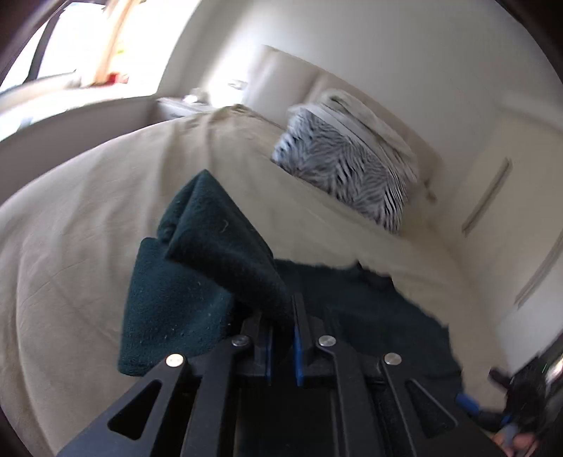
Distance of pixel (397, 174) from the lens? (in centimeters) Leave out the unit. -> 83.5
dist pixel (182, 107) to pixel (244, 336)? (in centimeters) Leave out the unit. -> 172.8
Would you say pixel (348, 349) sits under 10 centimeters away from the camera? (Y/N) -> Y
